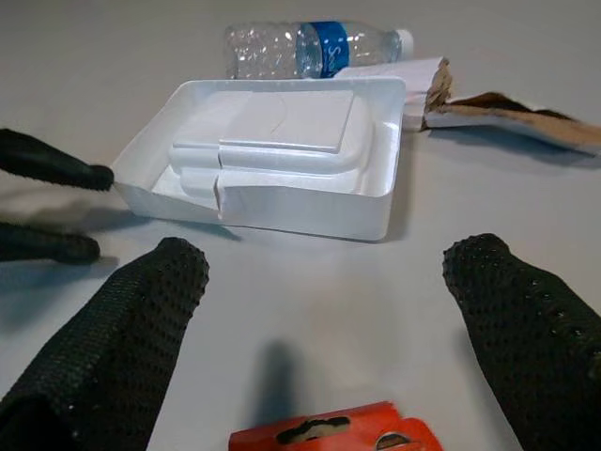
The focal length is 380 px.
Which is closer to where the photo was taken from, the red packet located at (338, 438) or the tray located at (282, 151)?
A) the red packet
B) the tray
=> A) the red packet
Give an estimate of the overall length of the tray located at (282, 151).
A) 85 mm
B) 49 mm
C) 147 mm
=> C) 147 mm
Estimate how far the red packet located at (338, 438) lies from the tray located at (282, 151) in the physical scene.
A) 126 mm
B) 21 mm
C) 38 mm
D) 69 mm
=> A) 126 mm
